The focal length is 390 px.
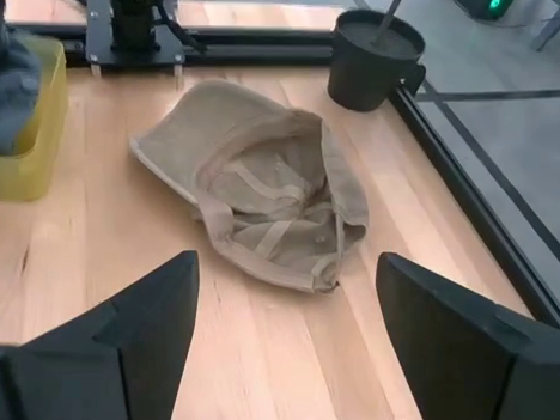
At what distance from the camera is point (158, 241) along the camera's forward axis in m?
0.377

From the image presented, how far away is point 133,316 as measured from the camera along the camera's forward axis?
66 mm

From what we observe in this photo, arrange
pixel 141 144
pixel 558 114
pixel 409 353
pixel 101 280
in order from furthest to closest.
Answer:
pixel 558 114 → pixel 141 144 → pixel 101 280 → pixel 409 353

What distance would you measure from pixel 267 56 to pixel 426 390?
0.567 meters

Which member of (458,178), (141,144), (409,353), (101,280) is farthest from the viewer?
(458,178)

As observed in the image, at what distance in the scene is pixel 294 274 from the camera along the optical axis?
372mm

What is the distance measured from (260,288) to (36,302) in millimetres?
197

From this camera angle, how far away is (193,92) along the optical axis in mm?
461

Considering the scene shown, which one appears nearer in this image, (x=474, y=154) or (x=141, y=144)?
(x=141, y=144)

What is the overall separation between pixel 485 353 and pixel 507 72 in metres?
3.225

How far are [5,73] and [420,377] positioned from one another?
1.421ft

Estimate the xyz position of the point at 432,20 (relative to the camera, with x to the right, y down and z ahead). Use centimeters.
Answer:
(114.8, -142.9, 300.7)

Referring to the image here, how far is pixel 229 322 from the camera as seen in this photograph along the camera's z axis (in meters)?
0.345

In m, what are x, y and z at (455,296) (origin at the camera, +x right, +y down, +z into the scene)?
(0.035, 0.017, 0.080)

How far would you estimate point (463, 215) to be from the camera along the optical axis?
0.491 m

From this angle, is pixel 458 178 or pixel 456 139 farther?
pixel 456 139

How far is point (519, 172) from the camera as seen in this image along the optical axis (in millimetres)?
2105

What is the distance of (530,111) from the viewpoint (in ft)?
8.203

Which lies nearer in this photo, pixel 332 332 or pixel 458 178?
pixel 332 332

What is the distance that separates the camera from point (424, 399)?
86 mm

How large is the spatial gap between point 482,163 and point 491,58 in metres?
1.173

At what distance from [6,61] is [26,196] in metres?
0.136

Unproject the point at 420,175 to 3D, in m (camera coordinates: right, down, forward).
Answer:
(0.182, -0.045, 0.520)
